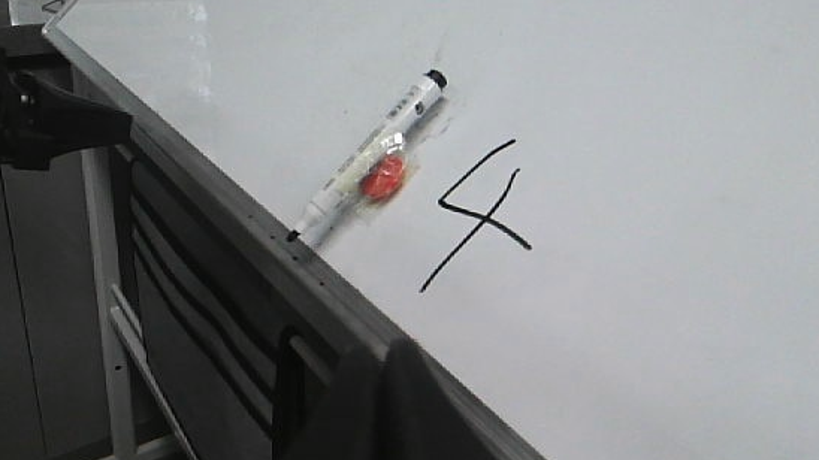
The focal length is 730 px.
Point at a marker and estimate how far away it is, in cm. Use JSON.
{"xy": [337, 193], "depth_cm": 41.6}
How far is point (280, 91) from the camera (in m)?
0.546
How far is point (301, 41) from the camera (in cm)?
56.5
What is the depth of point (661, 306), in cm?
29.6
